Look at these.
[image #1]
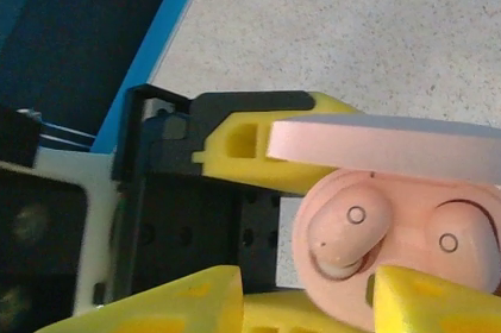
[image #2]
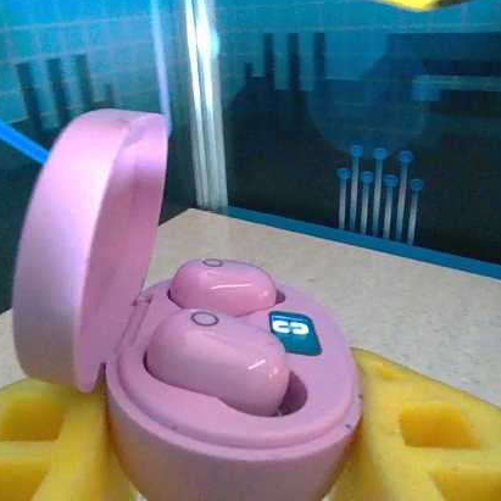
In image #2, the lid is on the left.
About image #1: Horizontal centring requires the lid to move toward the left.
